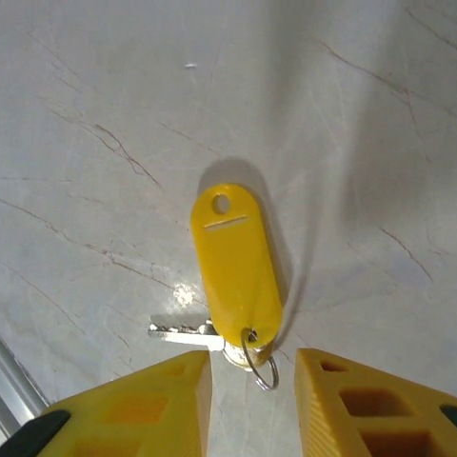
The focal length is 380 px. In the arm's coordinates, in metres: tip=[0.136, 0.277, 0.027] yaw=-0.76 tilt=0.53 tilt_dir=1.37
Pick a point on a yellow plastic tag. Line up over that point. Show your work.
Yellow plastic tag: at (232, 248)
Spot straight below the gripper: (267, 351)
Error right in the image ≈ -0.010 m
Error up in the image ≈ 0.029 m
Image right, in the arm's axes = (cos(yaw), sin(yaw)) = (cos(-0.76), sin(-0.76)) = (0.725, -0.689)
Image up, in the arm's axes = (-sin(yaw), cos(yaw)) = (0.689, 0.725)
Move = error right × image right + error up × image up = -0.010 × (0.725, -0.689) + 0.029 × (0.689, 0.725) = (0.013, 0.028) m
Target = tip + move = (0.136, 0.277) + (0.013, 0.028) = (0.149, 0.305) m
Length of the move = √(0.013² + 0.028²) = 0.031 m
Lined up to begin with (within 0.02 m)? 0.031 ≥ 0.02, so no
